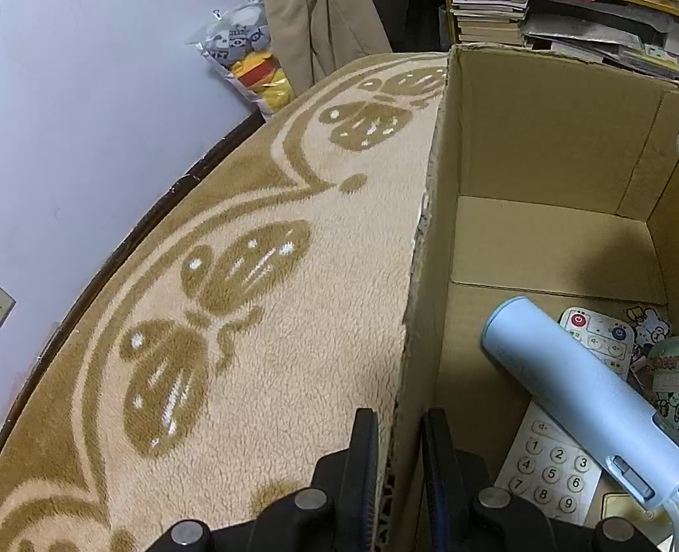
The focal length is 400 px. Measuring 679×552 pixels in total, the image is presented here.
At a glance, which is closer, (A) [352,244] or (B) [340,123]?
(A) [352,244]

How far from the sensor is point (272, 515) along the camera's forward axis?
0.07 meters

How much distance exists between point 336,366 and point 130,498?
164 mm

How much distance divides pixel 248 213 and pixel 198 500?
0.23m

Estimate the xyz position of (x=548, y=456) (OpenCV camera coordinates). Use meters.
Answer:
(0.085, 0.074, 0.138)

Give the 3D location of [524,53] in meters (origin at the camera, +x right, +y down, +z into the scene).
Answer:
(0.085, -0.112, 0.161)

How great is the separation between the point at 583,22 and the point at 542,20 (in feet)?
0.37

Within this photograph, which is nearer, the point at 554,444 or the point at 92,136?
the point at 554,444

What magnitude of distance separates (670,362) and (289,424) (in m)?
0.20

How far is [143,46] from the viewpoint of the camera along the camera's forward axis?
0.86 meters

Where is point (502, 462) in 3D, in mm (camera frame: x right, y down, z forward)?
(72, 83, 157)

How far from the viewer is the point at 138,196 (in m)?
1.03

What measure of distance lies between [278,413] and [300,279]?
93mm

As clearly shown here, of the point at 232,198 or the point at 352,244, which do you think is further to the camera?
the point at 232,198

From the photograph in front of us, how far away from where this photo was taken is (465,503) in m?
0.07

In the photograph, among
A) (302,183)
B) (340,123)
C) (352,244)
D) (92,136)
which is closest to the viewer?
(352,244)

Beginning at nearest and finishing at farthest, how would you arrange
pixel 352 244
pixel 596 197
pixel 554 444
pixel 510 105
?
pixel 554 444
pixel 510 105
pixel 596 197
pixel 352 244

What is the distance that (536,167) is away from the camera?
21.5 cm

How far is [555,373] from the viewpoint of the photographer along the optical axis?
0.14 m

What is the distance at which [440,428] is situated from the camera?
0.10 meters

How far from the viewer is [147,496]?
0.20 meters

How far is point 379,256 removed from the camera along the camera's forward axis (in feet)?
0.87

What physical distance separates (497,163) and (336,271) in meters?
0.12
